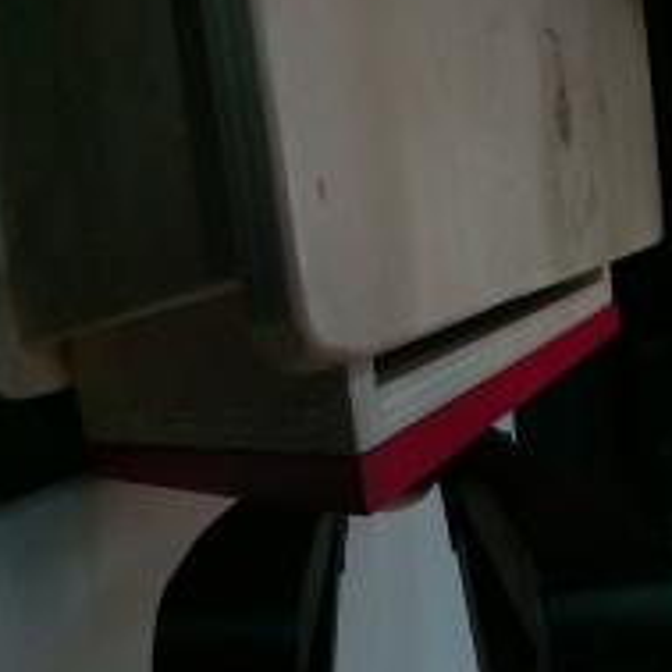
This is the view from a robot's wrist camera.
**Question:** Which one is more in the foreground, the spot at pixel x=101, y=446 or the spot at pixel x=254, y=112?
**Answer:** the spot at pixel x=254, y=112

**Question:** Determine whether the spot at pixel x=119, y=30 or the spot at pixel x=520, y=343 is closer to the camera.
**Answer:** the spot at pixel x=119, y=30

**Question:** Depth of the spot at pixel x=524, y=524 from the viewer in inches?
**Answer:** approx. 3.3 inches

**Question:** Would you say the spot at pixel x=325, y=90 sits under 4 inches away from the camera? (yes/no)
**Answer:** yes

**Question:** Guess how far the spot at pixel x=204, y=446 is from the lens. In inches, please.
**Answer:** approx. 4.2 inches

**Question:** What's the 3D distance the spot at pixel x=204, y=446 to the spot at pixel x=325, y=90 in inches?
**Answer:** approx. 2.4 inches

